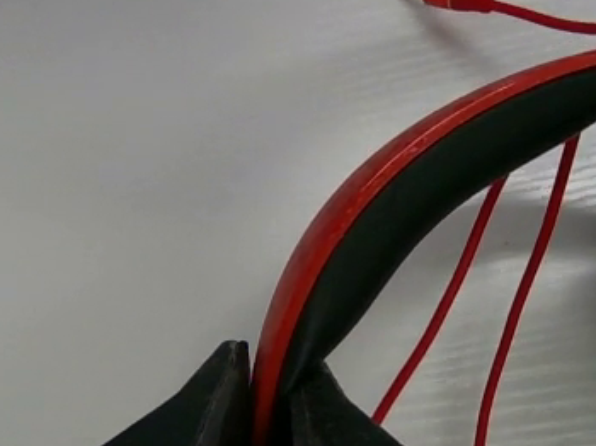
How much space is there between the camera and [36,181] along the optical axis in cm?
22.1

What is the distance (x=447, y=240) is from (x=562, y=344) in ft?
0.151

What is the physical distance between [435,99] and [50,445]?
0.534ft

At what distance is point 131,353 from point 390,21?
0.135m

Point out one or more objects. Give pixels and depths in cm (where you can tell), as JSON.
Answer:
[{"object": "red-and-black headband", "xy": [426, 147], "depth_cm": 11.3}, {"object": "thin red cable", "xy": [520, 291]}]

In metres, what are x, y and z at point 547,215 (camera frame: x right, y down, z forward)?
(0.074, -0.002, 0.200)

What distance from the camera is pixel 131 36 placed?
22.9cm

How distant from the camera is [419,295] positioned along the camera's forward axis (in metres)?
0.202

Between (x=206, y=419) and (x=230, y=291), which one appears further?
(x=230, y=291)

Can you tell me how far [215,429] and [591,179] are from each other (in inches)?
6.24

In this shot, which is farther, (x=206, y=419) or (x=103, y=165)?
(x=103, y=165)

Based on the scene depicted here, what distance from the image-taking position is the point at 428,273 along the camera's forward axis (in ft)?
0.668

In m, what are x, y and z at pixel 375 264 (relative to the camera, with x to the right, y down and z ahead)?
(0.013, 0.007, 0.115)

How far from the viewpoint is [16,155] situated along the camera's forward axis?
0.223 m

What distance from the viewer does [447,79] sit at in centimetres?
21.6

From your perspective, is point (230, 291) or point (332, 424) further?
point (230, 291)

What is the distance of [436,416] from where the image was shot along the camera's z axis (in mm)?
195

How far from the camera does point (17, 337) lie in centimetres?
21.0
